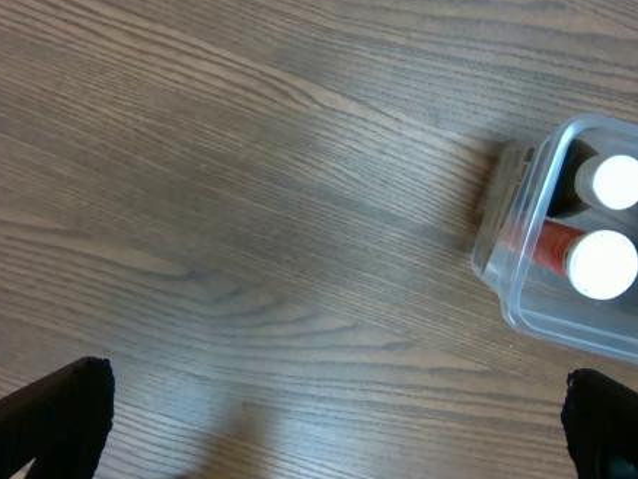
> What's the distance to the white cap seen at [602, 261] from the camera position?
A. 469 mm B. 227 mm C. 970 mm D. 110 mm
B.
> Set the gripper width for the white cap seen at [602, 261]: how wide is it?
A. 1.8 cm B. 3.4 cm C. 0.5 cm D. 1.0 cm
B.
